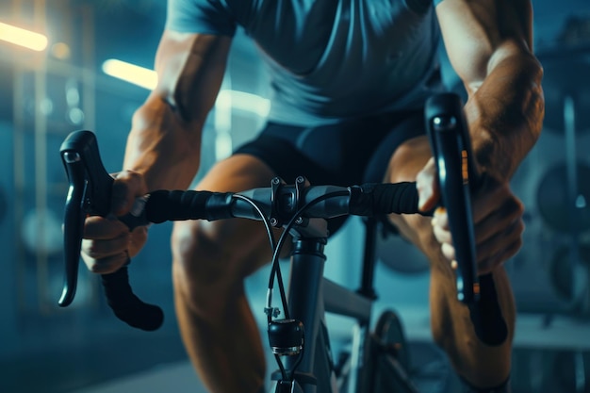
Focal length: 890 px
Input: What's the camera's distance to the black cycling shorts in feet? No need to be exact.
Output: 5 ft
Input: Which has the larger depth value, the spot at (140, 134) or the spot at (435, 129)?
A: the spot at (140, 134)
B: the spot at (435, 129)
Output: A
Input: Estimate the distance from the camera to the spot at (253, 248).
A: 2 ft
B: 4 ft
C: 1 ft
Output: B
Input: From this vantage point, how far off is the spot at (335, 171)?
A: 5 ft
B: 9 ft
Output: A
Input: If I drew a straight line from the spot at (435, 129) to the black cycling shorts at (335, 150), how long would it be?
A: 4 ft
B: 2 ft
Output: B
